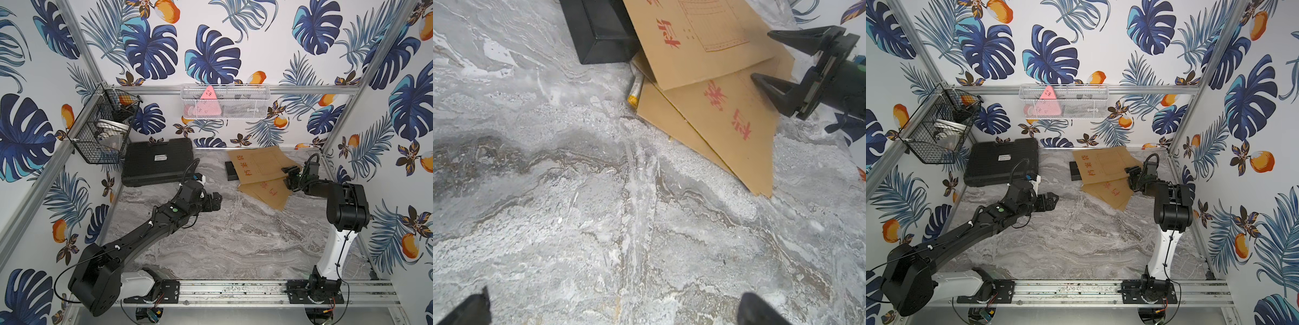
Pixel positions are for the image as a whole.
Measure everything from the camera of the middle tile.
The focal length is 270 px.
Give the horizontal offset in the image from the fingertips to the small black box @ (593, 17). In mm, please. Left 21 millimeters
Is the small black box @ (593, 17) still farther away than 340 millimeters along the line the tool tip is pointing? Nope
